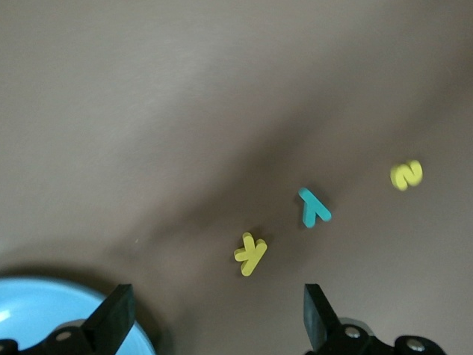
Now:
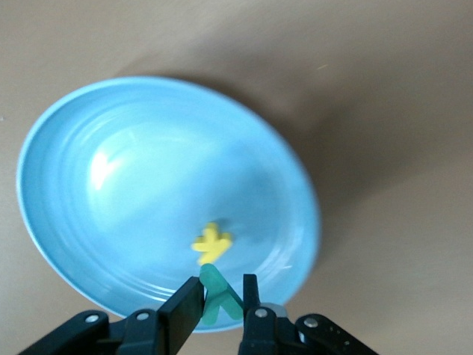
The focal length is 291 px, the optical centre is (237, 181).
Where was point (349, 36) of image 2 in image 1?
[150, 224]
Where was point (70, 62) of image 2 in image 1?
out of view
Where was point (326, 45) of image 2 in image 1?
[137, 230]
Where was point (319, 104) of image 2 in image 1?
[143, 265]
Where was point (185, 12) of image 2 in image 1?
[32, 225]
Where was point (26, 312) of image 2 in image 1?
out of view
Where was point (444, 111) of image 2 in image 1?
[228, 255]
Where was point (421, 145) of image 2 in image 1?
[222, 278]
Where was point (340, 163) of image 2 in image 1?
[171, 300]
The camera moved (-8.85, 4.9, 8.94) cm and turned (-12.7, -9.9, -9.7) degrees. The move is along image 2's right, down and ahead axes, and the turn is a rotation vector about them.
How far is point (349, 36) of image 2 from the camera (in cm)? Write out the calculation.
In image 1: (150, 224)
Lens distortion: small
Corrected for the turn = (150, 224) rotated by (12.7, 9.9, 9.7) degrees = (202, 148)
Shift in x = 202 − 349 = -147 px
Pixels from centre = 202 − 237 = -35 px
Depth = (focal length × move right − pixels from centre × move ahead) / shift = (291 × (-8.85) − (-35) × 8.94) / (-147) = (-2575.35 − (-312.9)) / (-147) = -2262.45 / (-147) = 15.4 cm
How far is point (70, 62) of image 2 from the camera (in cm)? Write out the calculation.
In image 1: out of view, so can't triangulate
Depth by eye ≈ 17.1 cm
